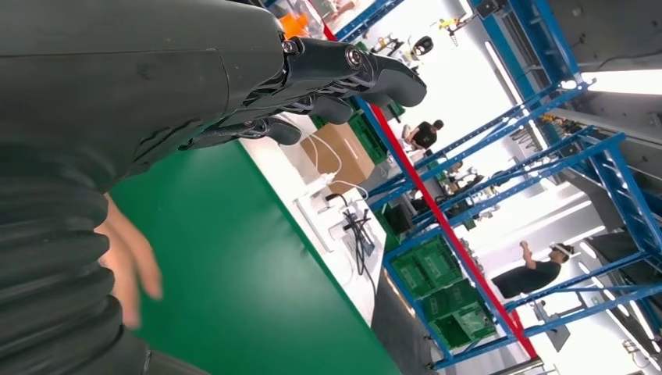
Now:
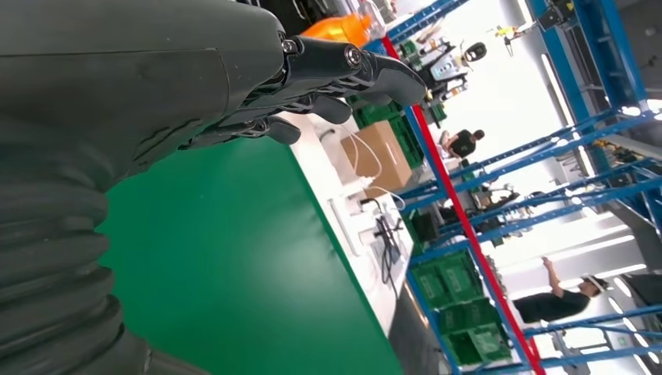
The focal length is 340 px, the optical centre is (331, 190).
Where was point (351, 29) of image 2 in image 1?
[290, 28]
